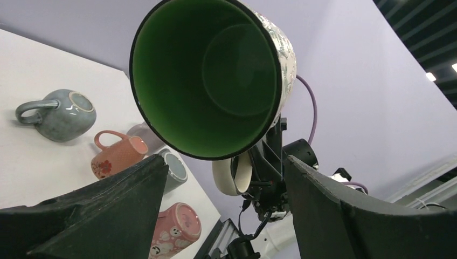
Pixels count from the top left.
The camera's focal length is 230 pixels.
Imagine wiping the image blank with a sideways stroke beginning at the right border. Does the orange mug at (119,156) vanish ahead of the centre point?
No
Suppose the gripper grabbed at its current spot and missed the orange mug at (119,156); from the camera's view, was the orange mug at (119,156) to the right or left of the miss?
Left
